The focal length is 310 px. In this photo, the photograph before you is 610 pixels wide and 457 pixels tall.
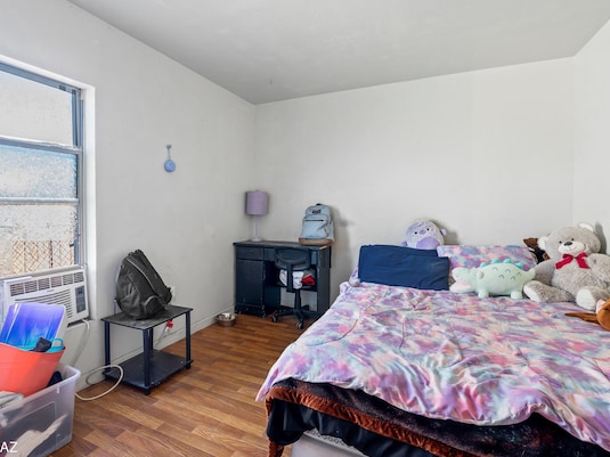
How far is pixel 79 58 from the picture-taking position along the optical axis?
1.98 meters

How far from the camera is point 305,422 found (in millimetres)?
1286

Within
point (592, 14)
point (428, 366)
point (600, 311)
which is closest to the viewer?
point (428, 366)

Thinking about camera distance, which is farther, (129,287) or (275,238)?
(275,238)

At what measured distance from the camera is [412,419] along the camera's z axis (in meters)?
1.17

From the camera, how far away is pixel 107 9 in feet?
6.52

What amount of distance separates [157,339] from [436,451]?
231cm

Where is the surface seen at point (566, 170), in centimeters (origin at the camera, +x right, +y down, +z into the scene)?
(231, -52, 294)

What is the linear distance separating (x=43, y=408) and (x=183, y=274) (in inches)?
59.7

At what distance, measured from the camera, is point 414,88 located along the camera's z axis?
131 inches

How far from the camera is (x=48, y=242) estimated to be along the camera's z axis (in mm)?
1951

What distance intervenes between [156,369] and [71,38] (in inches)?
93.5

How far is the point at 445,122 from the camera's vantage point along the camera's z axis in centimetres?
325

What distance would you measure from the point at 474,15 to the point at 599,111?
3.98ft

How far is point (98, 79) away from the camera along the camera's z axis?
210 centimetres

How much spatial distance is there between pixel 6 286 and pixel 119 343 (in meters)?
0.89

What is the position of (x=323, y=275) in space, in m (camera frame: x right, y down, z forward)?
(0.19, 0.52, 3.45)

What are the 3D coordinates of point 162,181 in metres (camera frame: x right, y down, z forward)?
(-1.26, -0.41, 2.65)

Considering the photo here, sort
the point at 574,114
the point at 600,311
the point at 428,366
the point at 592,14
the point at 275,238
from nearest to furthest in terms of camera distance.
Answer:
the point at 428,366 → the point at 600,311 → the point at 592,14 → the point at 574,114 → the point at 275,238

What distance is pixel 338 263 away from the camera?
3.71 metres

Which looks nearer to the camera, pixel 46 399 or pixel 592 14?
pixel 46 399

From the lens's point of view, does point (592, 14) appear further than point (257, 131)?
No

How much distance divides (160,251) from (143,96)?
1.30m
